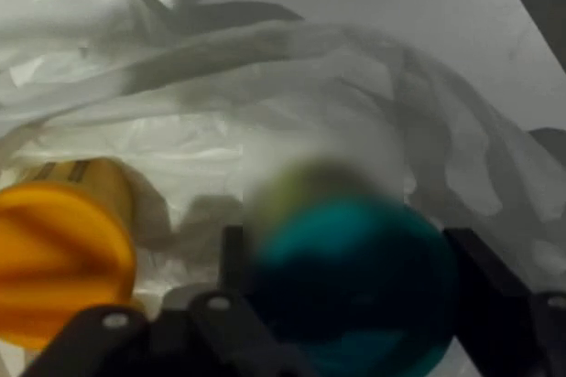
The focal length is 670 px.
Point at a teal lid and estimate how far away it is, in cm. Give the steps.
Position in the image: (353, 296)
Edges: (289, 221), (440, 358)
Size in the image = √((440 − 289)² + (358 − 221)²) = 204 px
Actual size ≈ 4.8 cm
Depth = focal length × actual size / size in the image = 670 × 4.8 / 204 = 15.8 cm
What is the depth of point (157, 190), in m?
0.231
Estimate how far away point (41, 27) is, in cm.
21.0
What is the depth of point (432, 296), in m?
0.156
